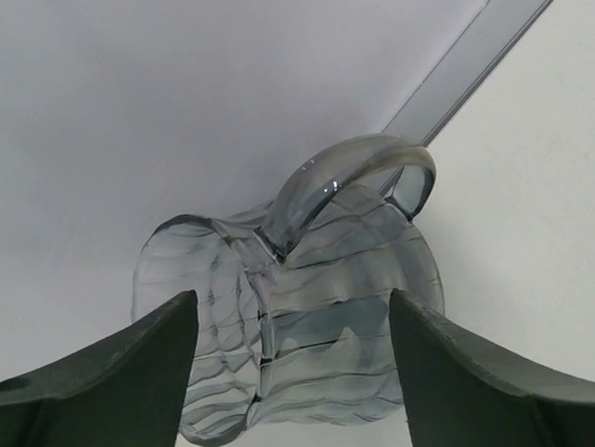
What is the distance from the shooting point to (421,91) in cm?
18.1

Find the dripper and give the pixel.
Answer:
[323,310]

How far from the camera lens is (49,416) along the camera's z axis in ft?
0.195

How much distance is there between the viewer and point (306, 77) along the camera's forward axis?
0.531 feet

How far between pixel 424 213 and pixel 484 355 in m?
0.097

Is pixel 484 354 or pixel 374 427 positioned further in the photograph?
pixel 374 427

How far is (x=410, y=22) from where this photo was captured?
0.164 metres

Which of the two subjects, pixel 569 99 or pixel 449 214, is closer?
pixel 569 99

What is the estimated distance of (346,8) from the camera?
15.0 centimetres

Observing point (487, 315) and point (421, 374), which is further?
point (487, 315)

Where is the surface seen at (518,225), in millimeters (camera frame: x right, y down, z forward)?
(78, 1, 156)

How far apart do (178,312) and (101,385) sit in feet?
0.157

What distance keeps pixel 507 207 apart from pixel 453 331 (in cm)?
7.5

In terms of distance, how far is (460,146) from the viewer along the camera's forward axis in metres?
0.170

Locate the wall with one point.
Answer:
(102, 106)

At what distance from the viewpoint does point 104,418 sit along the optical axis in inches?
2.99

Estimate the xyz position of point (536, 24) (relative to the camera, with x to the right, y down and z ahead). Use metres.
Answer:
(0.082, -0.068, 0.153)

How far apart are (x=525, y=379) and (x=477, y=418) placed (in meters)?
0.010

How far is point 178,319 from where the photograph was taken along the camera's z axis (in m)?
0.122
